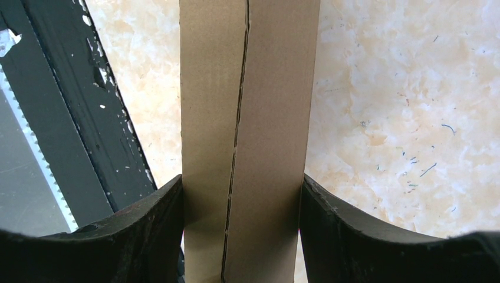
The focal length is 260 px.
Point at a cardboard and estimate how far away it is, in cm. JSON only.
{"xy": [249, 38], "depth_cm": 9.5}
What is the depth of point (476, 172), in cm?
31.0
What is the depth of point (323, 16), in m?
0.276
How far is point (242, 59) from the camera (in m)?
0.096
